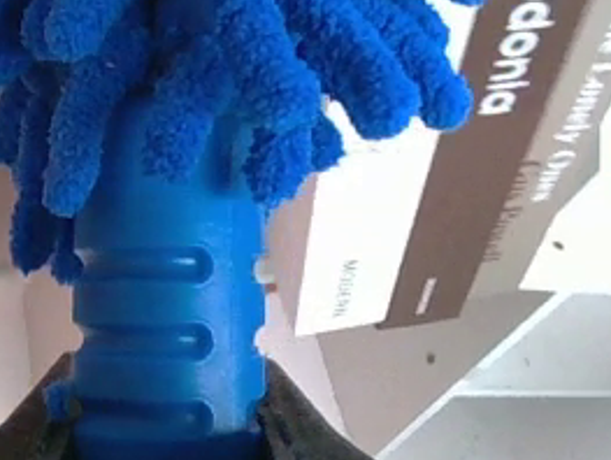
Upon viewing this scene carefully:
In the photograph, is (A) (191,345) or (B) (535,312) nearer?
(A) (191,345)

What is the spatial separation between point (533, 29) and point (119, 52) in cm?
23.5

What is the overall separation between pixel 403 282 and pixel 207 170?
1.013 ft

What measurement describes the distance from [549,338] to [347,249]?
37.4 centimetres

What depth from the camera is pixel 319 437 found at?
107 mm

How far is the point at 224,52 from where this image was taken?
94mm

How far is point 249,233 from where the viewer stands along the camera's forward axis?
109mm

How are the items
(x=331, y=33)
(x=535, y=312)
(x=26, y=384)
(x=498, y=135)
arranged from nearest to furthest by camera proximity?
(x=331, y=33) → (x=498, y=135) → (x=535, y=312) → (x=26, y=384)

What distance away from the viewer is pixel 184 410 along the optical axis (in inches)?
4.10

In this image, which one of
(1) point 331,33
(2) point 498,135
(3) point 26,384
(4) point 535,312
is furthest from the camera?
(3) point 26,384

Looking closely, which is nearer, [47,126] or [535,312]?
[47,126]

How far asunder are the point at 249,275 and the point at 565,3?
22.7 cm

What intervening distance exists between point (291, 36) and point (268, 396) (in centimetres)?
4.9

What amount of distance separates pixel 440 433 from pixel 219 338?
0.684 meters

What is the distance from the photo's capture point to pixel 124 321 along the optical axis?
10.5cm

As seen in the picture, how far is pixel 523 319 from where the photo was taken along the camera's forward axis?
22.30 inches

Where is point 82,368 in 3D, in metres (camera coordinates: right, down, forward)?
(-0.026, 0.016, 0.105)

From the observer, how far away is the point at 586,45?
34.3 centimetres

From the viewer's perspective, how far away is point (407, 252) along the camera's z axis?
1.274 ft

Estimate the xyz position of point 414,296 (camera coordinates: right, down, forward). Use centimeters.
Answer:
(4.8, 3.0, 42.1)

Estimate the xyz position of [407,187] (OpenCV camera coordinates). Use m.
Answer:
(0.037, -0.016, 0.354)

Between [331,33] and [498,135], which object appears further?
[498,135]

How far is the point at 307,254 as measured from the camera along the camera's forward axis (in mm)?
368
